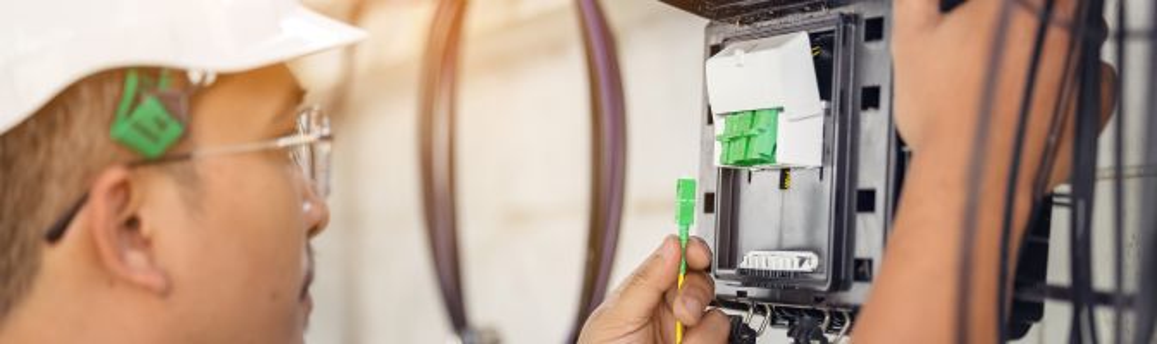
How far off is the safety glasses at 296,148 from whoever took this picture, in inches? 31.5 in or so.
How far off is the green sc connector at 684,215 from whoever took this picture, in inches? 29.7 in or so.
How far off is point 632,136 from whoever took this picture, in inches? 36.2 in or so.
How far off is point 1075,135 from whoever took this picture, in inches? 23.5 in or so.
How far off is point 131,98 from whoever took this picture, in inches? 27.8 in or so.
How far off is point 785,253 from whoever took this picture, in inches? 28.8 in or so.
